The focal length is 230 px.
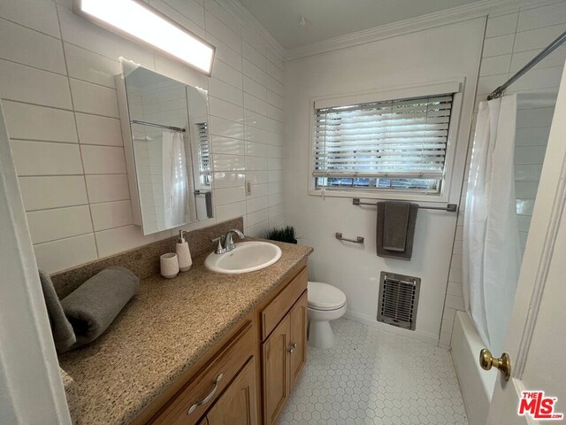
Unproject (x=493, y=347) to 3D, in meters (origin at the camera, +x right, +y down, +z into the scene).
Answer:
(1.16, 0.74, 1.25)

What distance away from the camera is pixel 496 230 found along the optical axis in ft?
4.05

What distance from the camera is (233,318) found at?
2.45 ft

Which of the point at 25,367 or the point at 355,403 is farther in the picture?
the point at 355,403

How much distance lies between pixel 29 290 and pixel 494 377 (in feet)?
5.94

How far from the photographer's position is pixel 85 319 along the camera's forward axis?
61 centimetres

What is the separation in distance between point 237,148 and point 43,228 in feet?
3.40

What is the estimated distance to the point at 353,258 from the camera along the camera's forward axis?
1956 mm

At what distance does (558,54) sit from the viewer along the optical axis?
1210mm

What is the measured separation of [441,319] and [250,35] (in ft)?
8.14

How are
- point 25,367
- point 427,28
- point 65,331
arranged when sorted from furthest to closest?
point 427,28 > point 65,331 > point 25,367

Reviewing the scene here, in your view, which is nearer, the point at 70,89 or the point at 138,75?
the point at 70,89

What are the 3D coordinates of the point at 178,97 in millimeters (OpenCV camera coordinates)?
(-510, -557, 1098)

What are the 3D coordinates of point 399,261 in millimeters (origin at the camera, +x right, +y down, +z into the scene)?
(927, 391, 1798)

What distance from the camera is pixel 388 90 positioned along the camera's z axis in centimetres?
162

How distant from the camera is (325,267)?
2.08 metres

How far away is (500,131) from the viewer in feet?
3.92

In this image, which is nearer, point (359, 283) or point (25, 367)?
point (25, 367)

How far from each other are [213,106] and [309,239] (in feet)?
4.39

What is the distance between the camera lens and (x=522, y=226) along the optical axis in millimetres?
1390

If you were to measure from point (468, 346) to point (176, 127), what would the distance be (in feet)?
6.84

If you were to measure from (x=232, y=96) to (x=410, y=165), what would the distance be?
1.36 meters

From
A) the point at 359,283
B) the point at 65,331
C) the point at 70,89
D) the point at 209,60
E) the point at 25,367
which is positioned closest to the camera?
the point at 25,367
